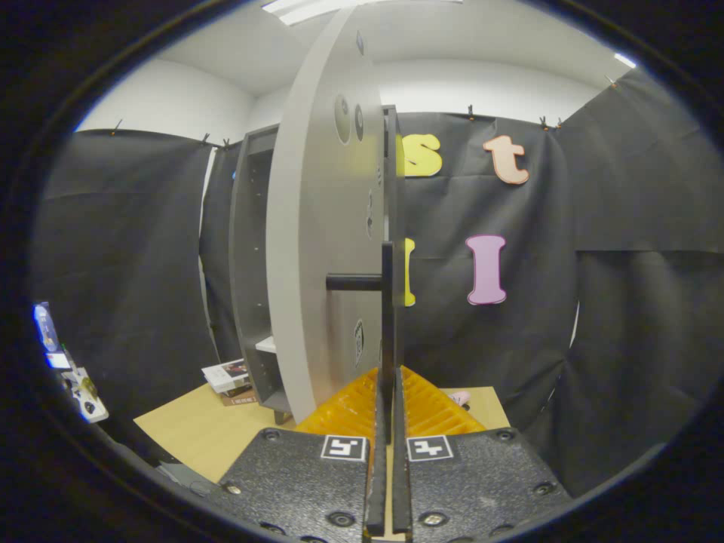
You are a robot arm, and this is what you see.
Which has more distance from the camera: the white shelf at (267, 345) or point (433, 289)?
point (433, 289)
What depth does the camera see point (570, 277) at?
70.8 centimeters
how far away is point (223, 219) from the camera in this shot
107.3 centimeters
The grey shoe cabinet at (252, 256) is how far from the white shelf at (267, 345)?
26.0 centimeters
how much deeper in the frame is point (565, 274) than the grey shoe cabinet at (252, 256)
13.3 centimeters
